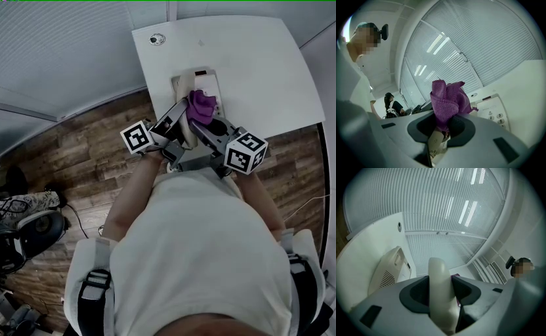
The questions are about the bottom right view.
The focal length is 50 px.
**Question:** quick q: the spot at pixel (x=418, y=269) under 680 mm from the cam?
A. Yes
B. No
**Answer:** B. No

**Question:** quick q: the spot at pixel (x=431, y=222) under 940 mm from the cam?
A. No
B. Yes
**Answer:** B. Yes

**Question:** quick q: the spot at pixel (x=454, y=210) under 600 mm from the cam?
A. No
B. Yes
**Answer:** B. Yes

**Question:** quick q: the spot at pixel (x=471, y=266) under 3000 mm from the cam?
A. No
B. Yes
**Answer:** B. Yes

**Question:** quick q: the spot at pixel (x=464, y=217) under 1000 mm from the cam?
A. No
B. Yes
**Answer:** B. Yes

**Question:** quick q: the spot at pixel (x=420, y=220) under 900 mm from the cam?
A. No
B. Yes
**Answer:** B. Yes

